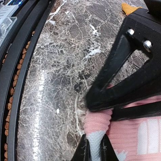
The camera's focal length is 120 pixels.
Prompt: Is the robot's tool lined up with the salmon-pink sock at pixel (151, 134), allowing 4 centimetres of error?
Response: No

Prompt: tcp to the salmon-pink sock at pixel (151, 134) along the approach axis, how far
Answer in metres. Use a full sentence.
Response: Measured along the approach axis, the fingertips are short of the salmon-pink sock at pixel (151, 134) by 0.009 metres.

